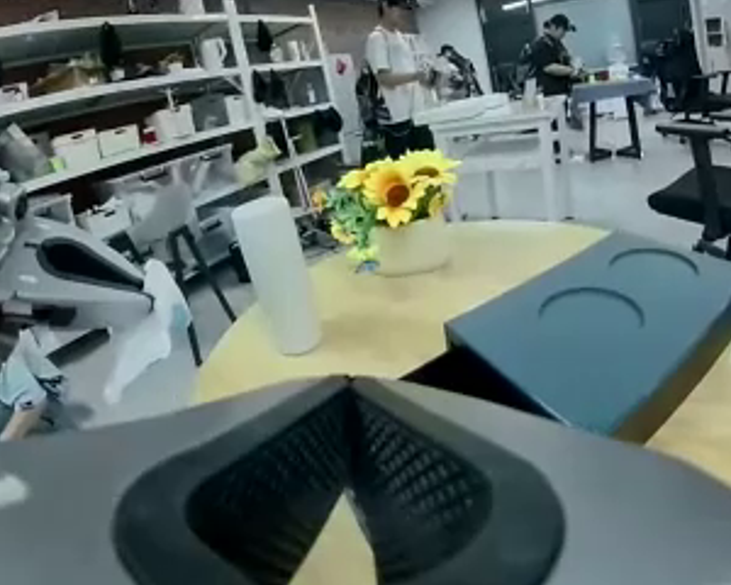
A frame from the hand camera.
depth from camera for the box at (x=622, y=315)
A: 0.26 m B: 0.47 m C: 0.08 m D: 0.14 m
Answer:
A
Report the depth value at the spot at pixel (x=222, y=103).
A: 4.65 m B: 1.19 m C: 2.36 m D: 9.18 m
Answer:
C
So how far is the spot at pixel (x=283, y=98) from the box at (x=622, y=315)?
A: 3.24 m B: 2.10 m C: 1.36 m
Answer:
A
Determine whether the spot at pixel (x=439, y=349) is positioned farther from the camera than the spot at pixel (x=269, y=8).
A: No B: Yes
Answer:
A
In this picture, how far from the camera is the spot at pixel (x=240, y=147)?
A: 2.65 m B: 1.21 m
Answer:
A
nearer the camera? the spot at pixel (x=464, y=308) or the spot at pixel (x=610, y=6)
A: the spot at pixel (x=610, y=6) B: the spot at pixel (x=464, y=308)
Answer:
B
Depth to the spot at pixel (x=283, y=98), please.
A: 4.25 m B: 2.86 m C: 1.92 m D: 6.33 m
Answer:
B
